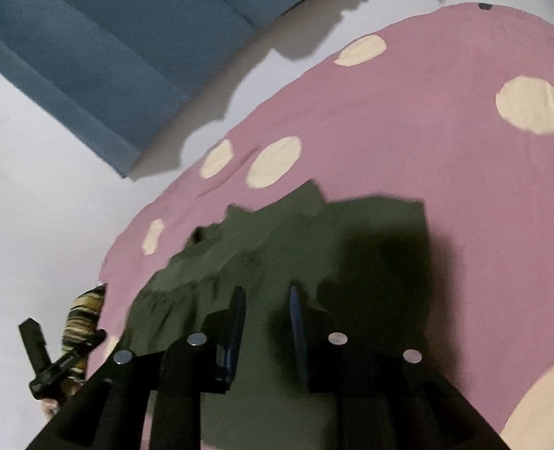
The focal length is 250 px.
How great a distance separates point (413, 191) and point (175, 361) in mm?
204

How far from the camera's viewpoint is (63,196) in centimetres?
91.5

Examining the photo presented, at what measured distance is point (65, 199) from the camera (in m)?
0.930

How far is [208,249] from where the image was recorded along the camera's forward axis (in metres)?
0.319

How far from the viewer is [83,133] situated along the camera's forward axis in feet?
1.986

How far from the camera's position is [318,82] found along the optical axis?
0.375 metres

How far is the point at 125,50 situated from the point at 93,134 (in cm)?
31.6

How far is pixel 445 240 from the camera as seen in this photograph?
5.78 inches

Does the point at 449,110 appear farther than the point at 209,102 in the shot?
No

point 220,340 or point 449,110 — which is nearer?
point 220,340

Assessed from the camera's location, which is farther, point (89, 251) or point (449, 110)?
point (89, 251)

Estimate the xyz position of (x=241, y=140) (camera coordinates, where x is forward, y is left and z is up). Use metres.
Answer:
(0.463, 0.070, 0.166)

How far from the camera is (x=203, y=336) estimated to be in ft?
0.253

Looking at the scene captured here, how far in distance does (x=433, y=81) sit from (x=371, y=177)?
0.539 ft

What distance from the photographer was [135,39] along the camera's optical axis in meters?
0.409

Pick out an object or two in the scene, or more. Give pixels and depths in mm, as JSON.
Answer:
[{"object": "bedcover", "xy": [469, 153], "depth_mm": 160}, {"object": "striped sleeve", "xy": [83, 313], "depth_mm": 654}]

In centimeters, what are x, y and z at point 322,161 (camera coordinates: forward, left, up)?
(28.8, -5.4, 7.7)

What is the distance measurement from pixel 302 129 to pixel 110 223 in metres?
1.159
